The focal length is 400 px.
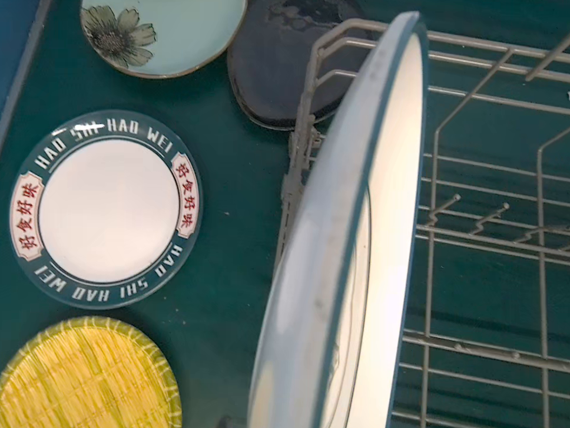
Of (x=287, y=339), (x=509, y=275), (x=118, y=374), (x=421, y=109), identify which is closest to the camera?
(x=287, y=339)

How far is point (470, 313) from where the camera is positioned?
0.418 meters

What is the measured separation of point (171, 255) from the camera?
39.2 centimetres

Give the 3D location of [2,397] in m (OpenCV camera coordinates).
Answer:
(-0.263, 0.157, 0.345)

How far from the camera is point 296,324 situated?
2.69 inches

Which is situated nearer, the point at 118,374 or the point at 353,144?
the point at 353,144

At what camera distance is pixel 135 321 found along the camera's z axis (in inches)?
15.22

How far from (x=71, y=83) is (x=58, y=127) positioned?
0.052 m

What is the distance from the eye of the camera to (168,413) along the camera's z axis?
0.358 m

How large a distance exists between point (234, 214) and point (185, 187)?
5.8 centimetres

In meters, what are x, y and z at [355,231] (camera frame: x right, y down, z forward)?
(0.013, 0.003, 0.075)

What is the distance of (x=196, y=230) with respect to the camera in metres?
0.394

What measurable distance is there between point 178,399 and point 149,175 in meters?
0.211

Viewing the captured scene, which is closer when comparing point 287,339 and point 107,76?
point 287,339

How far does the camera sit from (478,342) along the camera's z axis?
0.412m

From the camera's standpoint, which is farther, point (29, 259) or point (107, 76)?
point (107, 76)

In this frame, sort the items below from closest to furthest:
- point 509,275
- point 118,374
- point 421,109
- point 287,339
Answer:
point 287,339, point 421,109, point 118,374, point 509,275

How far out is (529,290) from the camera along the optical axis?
1.407 ft

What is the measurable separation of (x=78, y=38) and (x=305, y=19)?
0.274 meters

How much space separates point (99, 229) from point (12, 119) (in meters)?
0.166

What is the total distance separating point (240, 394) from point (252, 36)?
1.434ft

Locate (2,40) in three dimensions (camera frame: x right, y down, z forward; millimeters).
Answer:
(-334, -190, 433)

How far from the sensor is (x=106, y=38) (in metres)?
0.441
